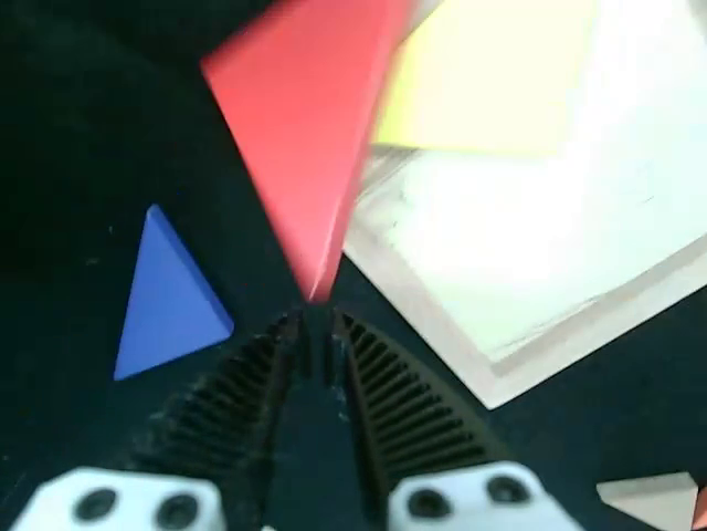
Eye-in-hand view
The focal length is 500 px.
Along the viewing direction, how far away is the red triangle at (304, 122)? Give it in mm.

roughly 133 millimetres

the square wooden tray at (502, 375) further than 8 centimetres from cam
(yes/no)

yes

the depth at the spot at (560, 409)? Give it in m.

roughly 0.183 metres

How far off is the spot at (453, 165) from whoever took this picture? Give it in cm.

roughly 14.6 centimetres

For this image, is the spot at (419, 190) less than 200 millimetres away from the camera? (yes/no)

yes

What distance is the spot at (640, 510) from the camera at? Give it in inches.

roughly 7.7 inches

